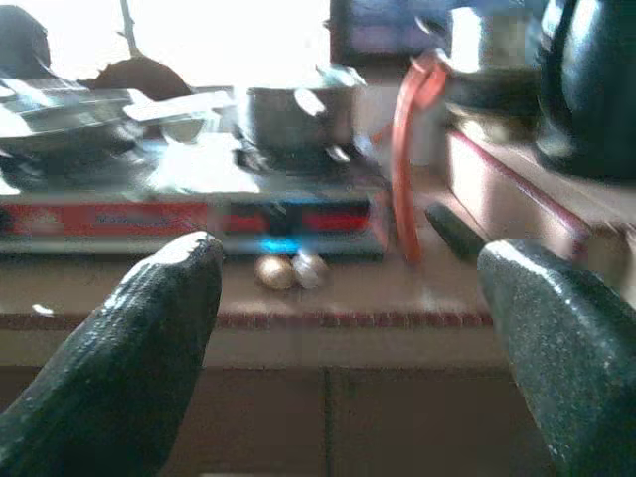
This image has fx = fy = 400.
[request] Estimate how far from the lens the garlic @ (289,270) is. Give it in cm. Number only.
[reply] 47.6
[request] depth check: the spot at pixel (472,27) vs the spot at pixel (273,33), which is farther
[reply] spot at pixel (273,33)
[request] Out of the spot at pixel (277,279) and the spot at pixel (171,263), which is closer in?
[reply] spot at pixel (171,263)
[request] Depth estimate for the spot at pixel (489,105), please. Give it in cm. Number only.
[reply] 66.0
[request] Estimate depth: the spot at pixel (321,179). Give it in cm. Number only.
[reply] 56.3
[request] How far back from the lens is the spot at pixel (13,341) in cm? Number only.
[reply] 46.0
